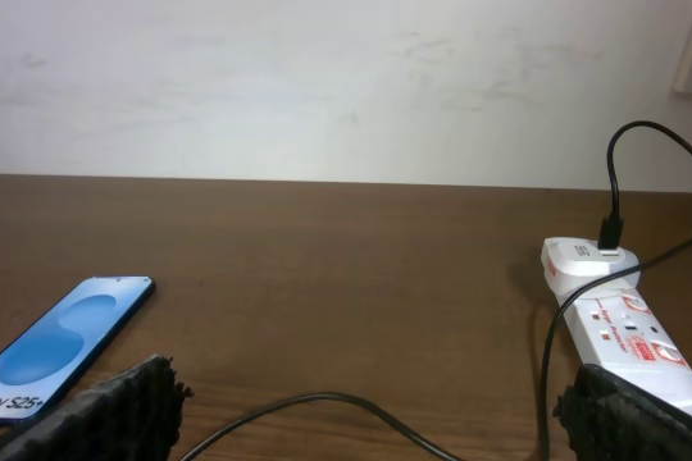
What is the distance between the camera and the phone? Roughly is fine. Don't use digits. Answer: Twelve inches.
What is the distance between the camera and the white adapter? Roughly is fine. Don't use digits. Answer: Twelve inches.
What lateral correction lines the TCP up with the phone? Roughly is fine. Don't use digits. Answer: Left ten inches.
